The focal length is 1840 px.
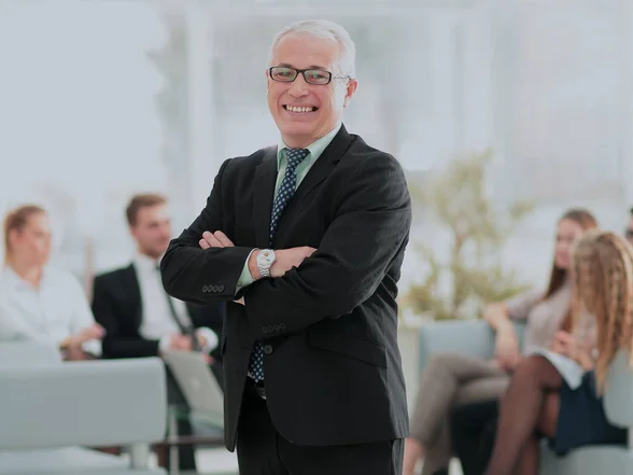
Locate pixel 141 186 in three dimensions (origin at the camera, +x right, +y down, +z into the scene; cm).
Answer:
(-131, -38, 1379)

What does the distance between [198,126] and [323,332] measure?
10.4 metres

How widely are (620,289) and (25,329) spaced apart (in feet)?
12.4

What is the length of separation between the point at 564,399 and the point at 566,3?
24.6 feet

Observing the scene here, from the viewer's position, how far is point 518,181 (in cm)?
1479

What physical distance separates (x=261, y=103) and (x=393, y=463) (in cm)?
1066

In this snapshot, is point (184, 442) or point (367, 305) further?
point (184, 442)

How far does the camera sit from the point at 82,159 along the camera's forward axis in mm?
13583

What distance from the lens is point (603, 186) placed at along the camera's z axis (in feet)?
48.0

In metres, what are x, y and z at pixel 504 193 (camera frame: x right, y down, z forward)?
(1.52, -0.36, 14.88)

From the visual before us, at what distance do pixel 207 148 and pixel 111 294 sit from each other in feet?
14.1

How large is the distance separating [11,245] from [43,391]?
14.2 ft

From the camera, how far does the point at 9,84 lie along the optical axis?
13443mm

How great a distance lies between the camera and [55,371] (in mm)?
5917

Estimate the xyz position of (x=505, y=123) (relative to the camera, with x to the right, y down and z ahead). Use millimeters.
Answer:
(1520, -918, 14829)

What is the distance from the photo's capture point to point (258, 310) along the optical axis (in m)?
3.76

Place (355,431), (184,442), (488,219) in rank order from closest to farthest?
(355,431)
(184,442)
(488,219)

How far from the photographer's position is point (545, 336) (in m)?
8.65

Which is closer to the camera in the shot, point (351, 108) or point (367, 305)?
point (367, 305)

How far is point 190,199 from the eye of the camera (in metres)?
13.9

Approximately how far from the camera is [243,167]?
407 cm

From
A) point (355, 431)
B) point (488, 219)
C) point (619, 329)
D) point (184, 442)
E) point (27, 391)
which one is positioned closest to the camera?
point (355, 431)

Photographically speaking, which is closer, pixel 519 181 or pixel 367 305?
pixel 367 305
